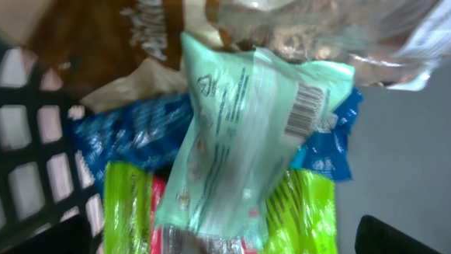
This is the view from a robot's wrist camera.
From the gripper's fingertips, which is farther away: the green packet at pixel x=262, y=98 or the blue packet at pixel x=133, y=134?
the blue packet
In the frame, is the barcode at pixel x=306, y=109 to the right or to the left of the blue packet at pixel x=133, y=134?
right
